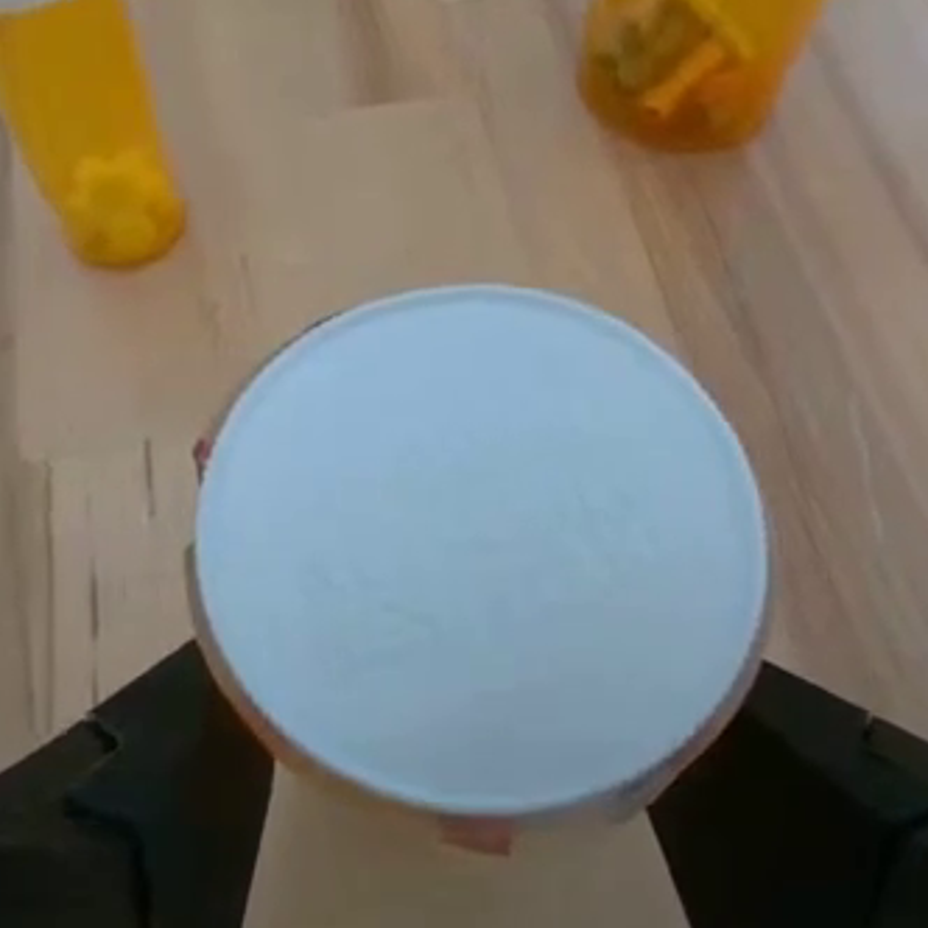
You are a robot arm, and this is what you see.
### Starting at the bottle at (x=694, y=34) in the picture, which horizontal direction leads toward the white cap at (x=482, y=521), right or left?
left

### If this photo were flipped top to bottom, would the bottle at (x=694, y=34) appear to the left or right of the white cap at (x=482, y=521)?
right

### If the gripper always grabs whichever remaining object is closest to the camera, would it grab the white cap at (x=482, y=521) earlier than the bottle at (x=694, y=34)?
yes

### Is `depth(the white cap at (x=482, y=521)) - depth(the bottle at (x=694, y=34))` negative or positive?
negative

